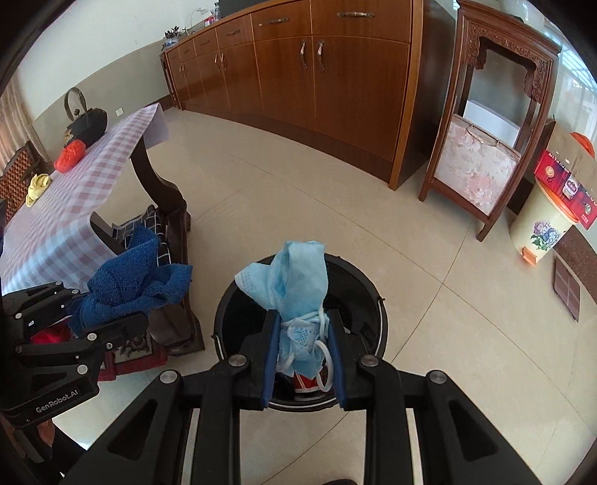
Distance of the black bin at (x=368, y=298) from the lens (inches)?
The black bin at (x=368, y=298) sits about 12.8 inches away.
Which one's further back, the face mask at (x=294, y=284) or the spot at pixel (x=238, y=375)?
The face mask at (x=294, y=284) is more distant.
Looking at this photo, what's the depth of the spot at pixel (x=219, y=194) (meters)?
About 0.850 meters from the camera.
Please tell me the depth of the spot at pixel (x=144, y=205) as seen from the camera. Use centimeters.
The depth is 87.3 centimeters.
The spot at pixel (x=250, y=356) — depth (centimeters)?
I'd estimate 8.1 centimeters.
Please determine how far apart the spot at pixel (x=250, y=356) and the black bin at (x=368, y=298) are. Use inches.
roughly 10.8 inches
